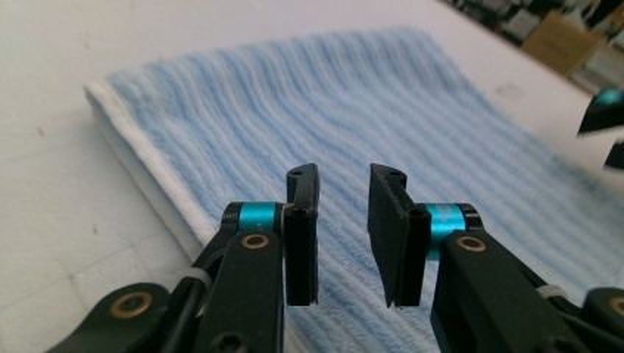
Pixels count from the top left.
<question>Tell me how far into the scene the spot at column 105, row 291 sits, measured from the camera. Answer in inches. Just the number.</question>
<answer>4.2</answer>
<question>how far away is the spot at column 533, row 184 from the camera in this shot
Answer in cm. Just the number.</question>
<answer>22.6</answer>
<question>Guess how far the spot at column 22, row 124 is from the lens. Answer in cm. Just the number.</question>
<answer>13.7</answer>
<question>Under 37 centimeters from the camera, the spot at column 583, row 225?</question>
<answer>yes</answer>
